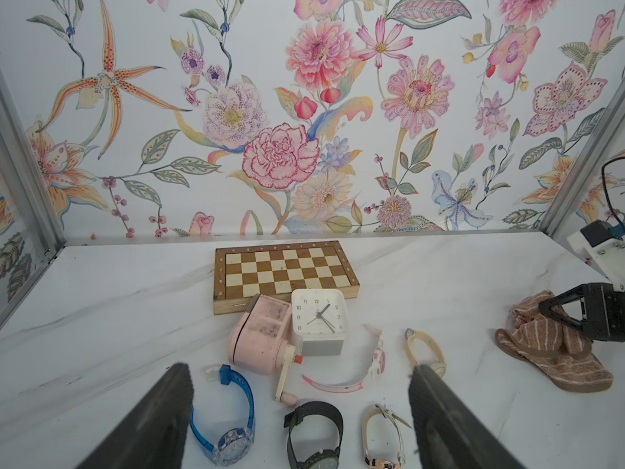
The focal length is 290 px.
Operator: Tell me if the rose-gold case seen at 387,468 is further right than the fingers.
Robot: Yes.
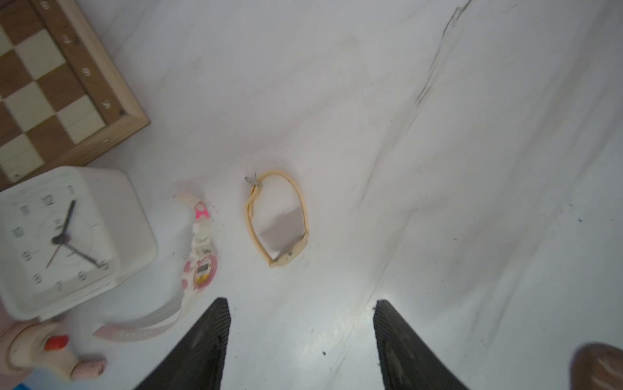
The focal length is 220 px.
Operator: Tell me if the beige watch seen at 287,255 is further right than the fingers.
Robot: No.
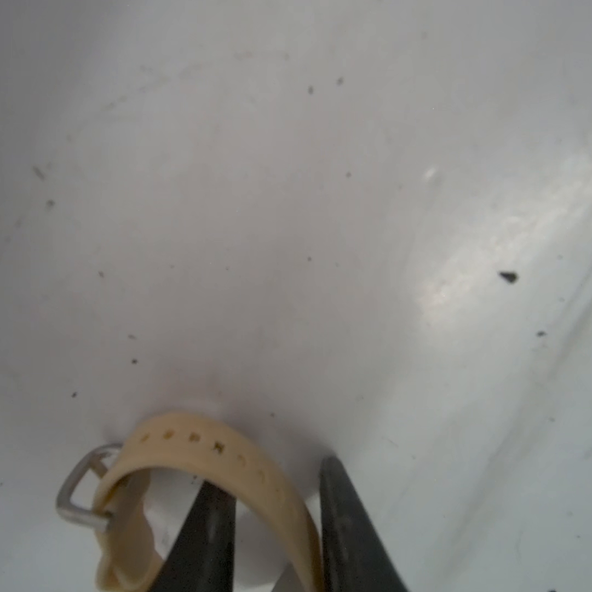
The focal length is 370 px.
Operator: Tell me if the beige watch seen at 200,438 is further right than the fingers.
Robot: No.
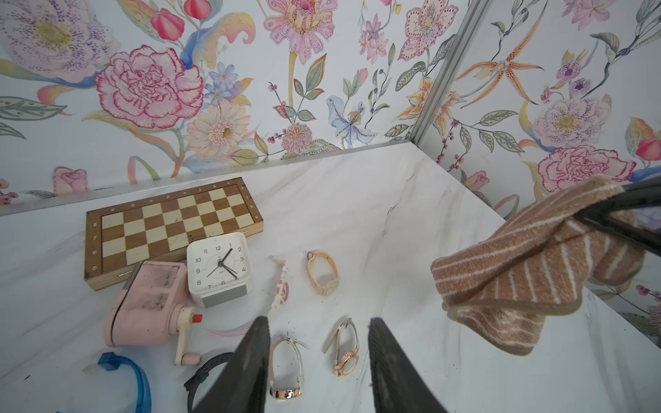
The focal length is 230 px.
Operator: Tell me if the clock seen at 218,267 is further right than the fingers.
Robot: No.
